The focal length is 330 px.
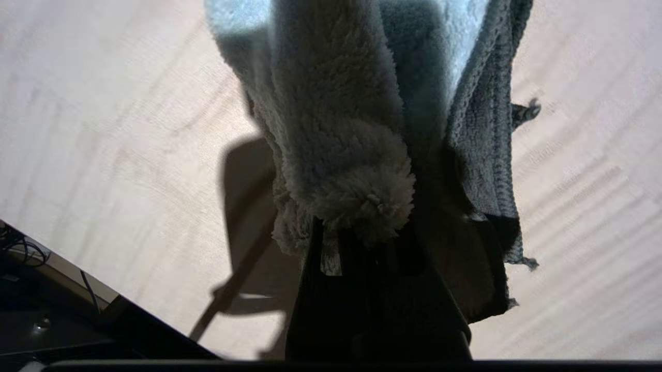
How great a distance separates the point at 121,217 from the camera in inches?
6.41

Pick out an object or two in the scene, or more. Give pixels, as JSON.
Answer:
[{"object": "cloth", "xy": [336, 128]}]

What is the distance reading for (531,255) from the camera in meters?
0.163

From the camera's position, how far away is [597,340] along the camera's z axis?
0.177 metres

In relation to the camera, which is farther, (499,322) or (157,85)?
(499,322)

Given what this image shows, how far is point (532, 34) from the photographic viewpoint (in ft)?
0.436

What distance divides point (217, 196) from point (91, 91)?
0.070m

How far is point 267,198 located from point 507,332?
146mm

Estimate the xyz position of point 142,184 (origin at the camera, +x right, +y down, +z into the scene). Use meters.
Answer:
(-0.089, -0.002, 0.157)

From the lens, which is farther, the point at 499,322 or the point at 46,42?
the point at 499,322

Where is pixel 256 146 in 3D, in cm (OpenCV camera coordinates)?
(-3.4, -1.8, 14.9)

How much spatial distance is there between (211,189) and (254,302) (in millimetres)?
64

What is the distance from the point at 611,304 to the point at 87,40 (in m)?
0.277

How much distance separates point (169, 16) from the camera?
0.443 feet

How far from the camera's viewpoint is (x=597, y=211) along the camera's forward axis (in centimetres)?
15.5

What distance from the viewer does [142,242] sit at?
0.546 ft

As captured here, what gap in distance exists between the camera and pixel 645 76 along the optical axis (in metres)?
0.136
